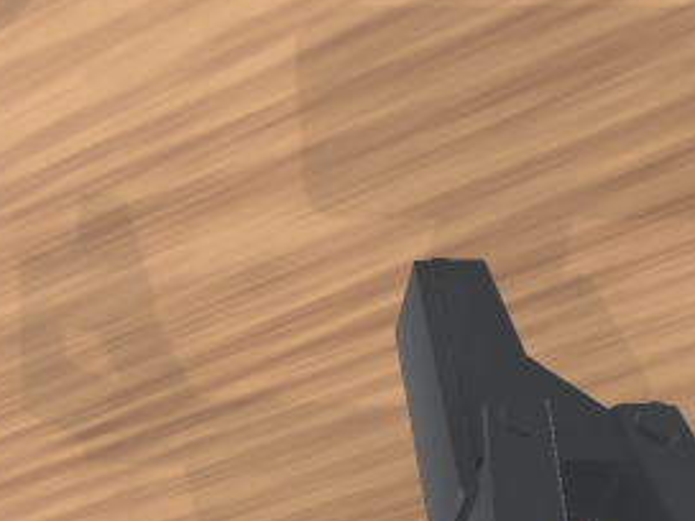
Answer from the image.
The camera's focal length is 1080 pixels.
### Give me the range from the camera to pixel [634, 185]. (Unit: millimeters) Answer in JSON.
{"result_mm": 264}

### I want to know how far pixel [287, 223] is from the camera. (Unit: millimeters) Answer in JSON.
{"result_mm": 266}

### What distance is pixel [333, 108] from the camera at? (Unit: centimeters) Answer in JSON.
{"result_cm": 24.8}

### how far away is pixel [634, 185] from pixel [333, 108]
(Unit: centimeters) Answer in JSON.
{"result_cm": 7.4}

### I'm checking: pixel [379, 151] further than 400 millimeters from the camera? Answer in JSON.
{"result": false}

